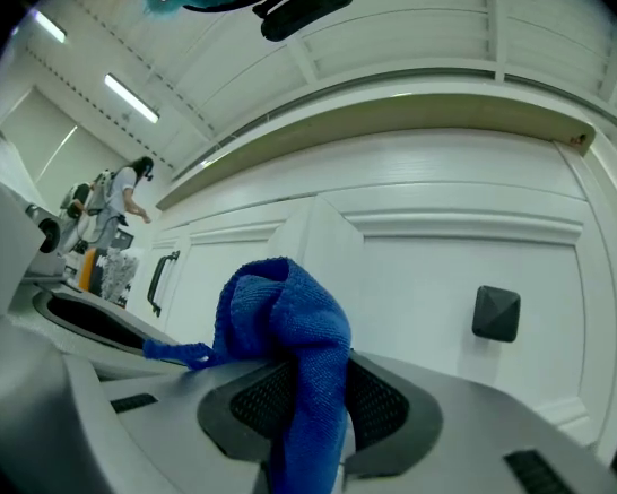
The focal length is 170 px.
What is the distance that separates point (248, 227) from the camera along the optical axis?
0.684 ft

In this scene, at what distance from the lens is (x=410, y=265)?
109 mm

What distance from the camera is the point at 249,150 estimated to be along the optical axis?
260 millimetres

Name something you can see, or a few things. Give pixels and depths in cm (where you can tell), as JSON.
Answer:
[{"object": "black knob", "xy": [495, 311]}, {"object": "cloth", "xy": [284, 311], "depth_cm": 8.0}]

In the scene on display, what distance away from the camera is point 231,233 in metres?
0.225

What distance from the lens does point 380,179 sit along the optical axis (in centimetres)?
15.0

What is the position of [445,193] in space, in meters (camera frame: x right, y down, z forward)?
(0.109, -0.046, 0.111)

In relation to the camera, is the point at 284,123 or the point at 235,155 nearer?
the point at 284,123

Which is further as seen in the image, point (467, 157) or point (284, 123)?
point (284, 123)

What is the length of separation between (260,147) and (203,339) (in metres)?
0.281

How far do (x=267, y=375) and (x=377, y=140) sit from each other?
23.8 centimetres

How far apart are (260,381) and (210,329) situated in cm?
15.9

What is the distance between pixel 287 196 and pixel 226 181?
0.191 metres

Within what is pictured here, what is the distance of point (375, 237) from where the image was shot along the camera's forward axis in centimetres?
12.9

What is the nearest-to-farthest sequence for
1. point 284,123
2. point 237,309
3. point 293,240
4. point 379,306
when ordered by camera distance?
point 237,309 < point 379,306 < point 293,240 < point 284,123

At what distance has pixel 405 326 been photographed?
3.70 inches

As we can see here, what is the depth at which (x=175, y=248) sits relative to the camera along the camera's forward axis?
316mm

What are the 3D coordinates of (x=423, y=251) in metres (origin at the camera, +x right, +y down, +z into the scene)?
(0.083, 0.002, 0.109)
